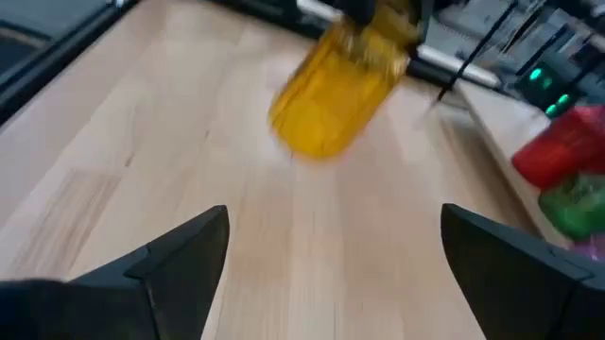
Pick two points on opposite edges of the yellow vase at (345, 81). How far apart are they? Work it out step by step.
Physical size ~ 5.6 cm
Edge pixels: (308, 54), (377, 105)
Size in pixels = sqrt((377 - 308)**2 + (105 - 54)**2) = 86 px
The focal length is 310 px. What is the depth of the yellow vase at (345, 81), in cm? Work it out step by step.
Distance = focal length * physical size / size in pixels = 310 * 5.6 / 86 = 20.2 cm
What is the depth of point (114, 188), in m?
0.23
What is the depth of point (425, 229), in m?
0.32
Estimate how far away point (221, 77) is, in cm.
36.5
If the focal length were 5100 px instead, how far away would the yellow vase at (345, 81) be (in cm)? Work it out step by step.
Distance = focal length * physical size / size in pixels = 5100 * 5.6 / 86 = 332.1 cm
